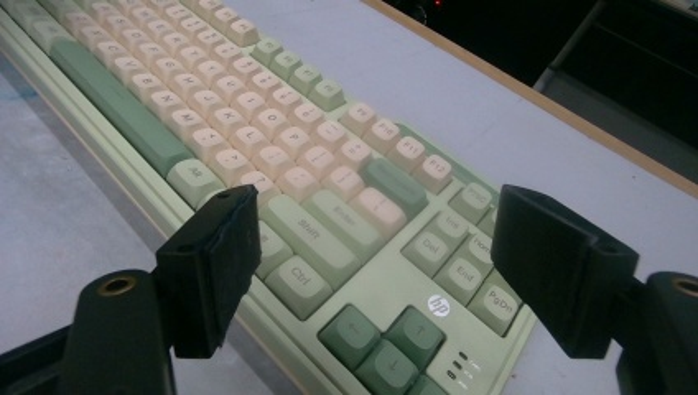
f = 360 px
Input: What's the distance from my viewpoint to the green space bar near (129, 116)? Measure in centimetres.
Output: 18 centimetres.
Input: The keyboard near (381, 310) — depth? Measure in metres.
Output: 0.15 metres.
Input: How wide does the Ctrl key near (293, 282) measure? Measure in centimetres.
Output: 2 centimetres.
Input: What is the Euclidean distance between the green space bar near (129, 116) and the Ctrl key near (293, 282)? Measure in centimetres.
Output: 12 centimetres.
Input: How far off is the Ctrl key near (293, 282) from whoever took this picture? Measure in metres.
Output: 0.14 metres.
